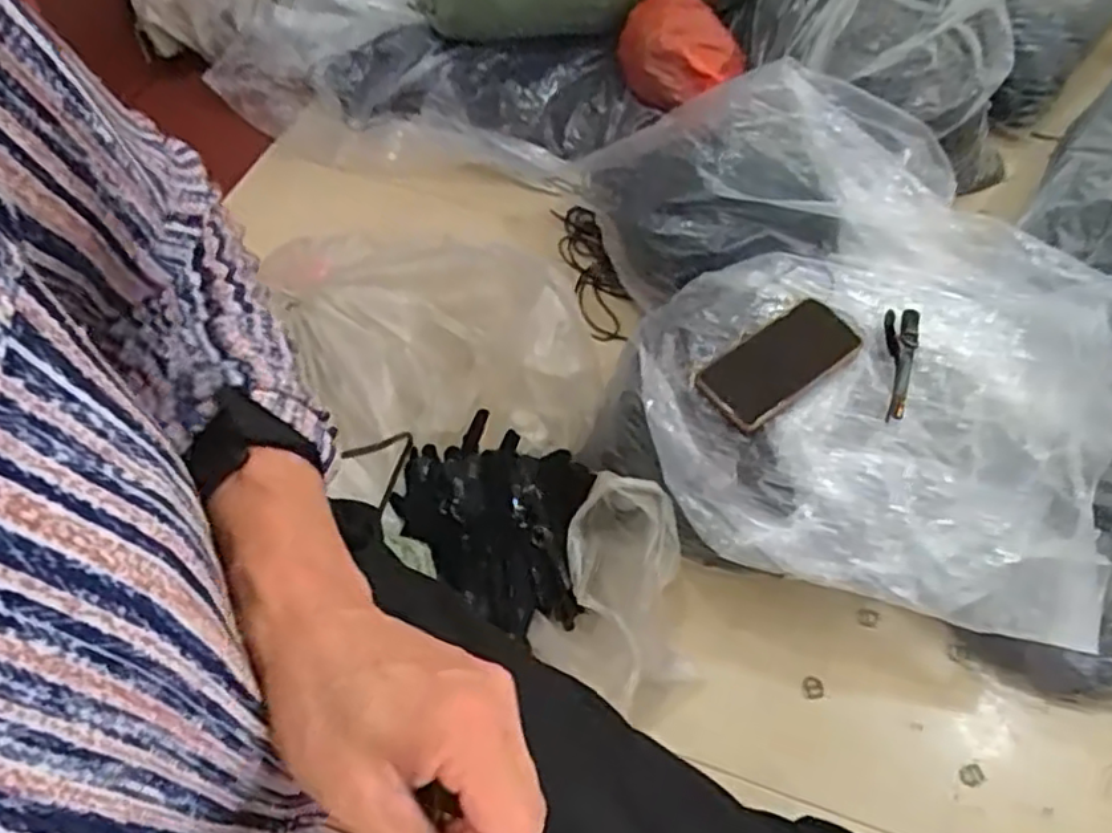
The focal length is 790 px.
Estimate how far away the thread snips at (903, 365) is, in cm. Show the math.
Edge pixels: (902, 310), (902, 418)
True size across the view: about 10.8 cm
Apparent size = 418 - 310 = 108 px
Depth = focal length * true size / apparent size = 790 * 10.8 / 108 = 79.0 cm
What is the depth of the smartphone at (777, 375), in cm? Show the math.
Edge pixels: (716, 411), (839, 315)
True size across the view: about 15.1 cm
Apparent size = sqrt((839 - 716)^2 + (411 - 315)^2) = 156 px
Depth = focal length * true size / apparent size = 790 * 15.1 / 156 = 76.5 cm
